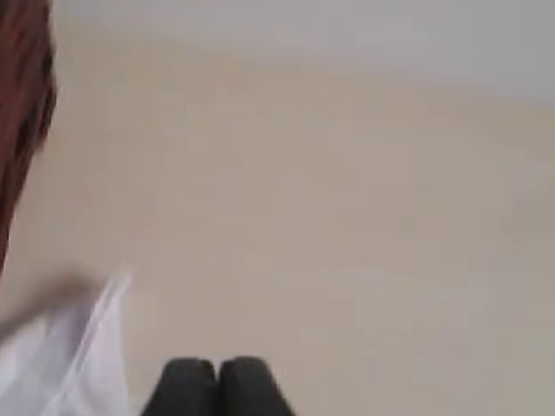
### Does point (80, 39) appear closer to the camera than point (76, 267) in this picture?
No

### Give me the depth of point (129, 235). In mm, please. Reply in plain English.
Roughly 449 millimetres.

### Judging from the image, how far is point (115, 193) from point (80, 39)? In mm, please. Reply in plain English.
That's roughly 115 millimetres.

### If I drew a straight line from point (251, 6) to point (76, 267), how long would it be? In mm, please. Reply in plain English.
Estimated: 195 millimetres.

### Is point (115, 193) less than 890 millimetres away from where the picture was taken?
Yes

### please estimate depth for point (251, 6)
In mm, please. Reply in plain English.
Roughly 520 millimetres.

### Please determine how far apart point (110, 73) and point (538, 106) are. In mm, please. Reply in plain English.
Around 275 millimetres, point to point.

